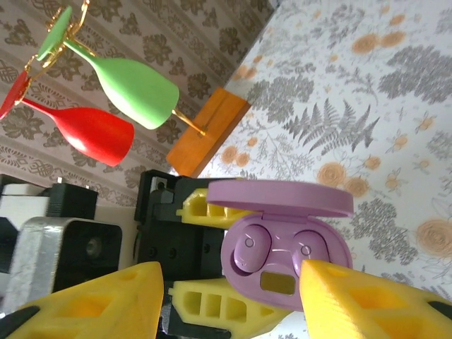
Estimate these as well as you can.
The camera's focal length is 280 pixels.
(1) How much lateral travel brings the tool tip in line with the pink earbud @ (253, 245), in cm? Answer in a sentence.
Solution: In the left-right direction, the pink earbud @ (253, 245) is displaced from the claw by 1.0 centimetres to the right.
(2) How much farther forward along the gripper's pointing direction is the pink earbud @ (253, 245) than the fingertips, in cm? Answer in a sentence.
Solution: The forward offset of the pink earbud @ (253, 245) from the gripper's fingertips along the gripper's axis is 2.9 centimetres.
